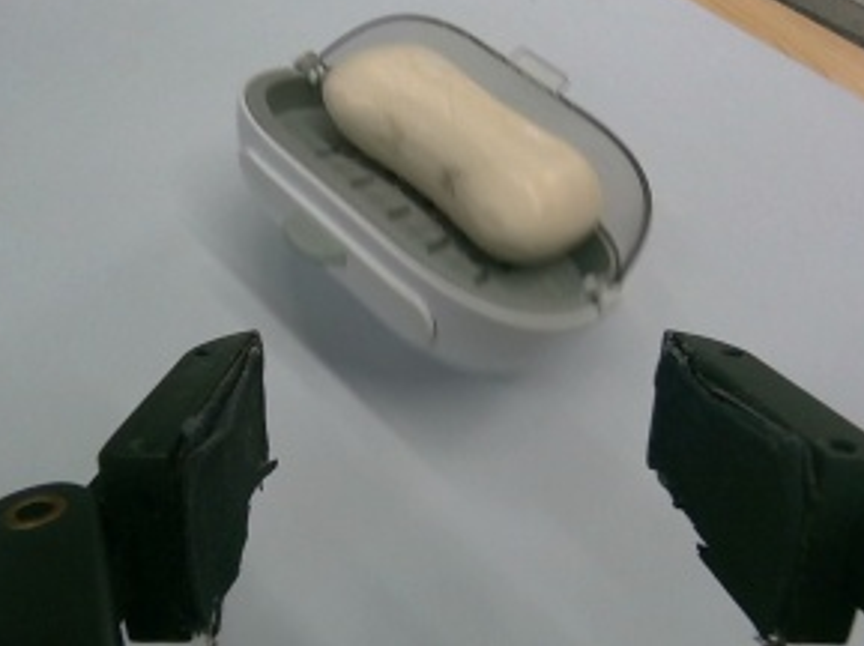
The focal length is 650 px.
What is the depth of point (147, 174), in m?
0.251
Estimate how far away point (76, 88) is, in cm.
27.2
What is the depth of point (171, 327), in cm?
22.1
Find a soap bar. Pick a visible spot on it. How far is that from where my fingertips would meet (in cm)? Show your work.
Where the fingertips would meet: at (456, 378), depth ≈ 11.2 cm
Soap bar: at (491, 168), depth ≈ 18.2 cm
Ahead = object depth − fingertip depth = 18.2 − 11.2 = 7.0 cm
Right of the fingertips ≈ 1.5 cm
Down from the fingertips ≈ -5.4 cm
Straight-line distance = √(ahead² + right² + down²) = √(7.0² + 1.5² + (-5.4)²) = 9.0 cm
